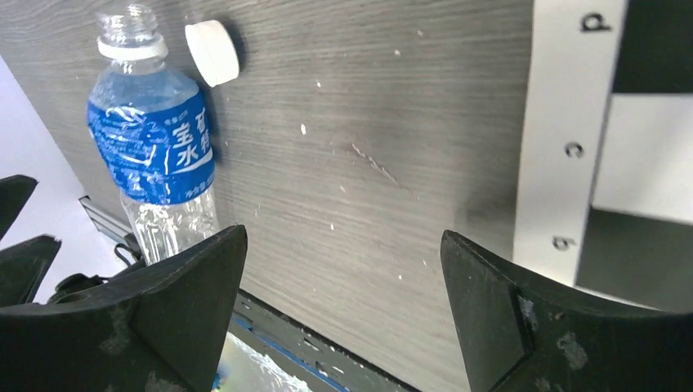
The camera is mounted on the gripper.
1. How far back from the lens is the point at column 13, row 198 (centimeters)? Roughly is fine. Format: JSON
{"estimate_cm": 28}
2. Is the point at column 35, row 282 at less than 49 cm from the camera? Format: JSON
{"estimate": true}
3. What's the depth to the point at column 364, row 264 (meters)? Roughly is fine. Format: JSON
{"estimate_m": 0.21}
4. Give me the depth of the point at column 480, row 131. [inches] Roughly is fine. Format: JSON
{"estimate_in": 5}
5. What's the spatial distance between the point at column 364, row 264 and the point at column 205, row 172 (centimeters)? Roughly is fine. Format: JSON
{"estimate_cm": 12}
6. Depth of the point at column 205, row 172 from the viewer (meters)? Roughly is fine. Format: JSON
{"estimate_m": 0.24}
